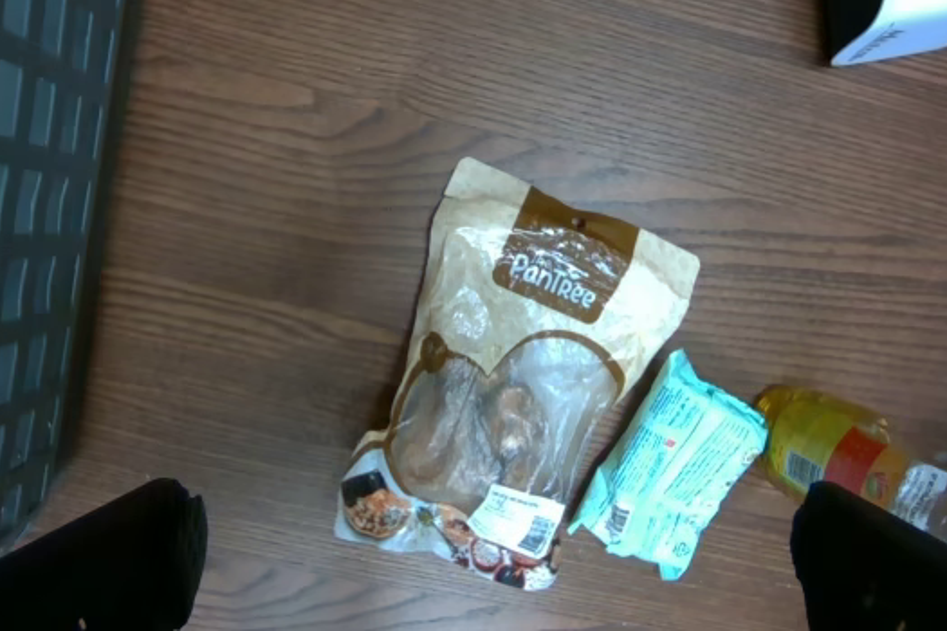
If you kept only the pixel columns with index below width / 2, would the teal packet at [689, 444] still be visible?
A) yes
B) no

B) no

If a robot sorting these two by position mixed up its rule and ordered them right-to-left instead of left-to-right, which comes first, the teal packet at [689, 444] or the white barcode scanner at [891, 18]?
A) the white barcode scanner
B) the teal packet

A) the white barcode scanner

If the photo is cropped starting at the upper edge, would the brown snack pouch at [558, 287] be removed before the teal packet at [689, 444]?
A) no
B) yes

B) yes

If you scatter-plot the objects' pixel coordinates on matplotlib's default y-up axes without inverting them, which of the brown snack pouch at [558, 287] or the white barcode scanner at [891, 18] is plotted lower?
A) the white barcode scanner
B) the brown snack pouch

A) the white barcode scanner

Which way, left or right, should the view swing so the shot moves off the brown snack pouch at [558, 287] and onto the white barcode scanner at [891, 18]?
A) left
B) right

B) right

